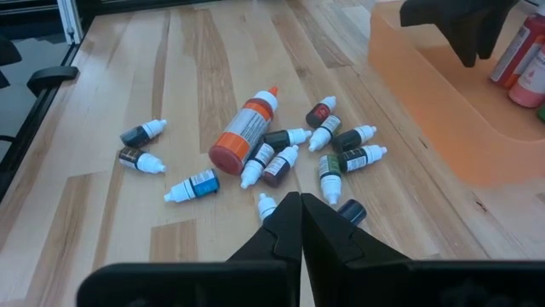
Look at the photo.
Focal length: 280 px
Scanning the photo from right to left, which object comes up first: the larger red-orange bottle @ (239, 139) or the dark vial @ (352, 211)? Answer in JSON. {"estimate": "the dark vial"}
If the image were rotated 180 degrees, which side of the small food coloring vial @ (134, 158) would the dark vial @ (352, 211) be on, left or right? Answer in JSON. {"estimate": "left"}
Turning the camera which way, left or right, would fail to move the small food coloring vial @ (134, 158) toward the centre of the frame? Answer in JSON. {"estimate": "right"}
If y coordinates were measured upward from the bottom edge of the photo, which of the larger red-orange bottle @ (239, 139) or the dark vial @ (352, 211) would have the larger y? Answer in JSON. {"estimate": "the larger red-orange bottle"}
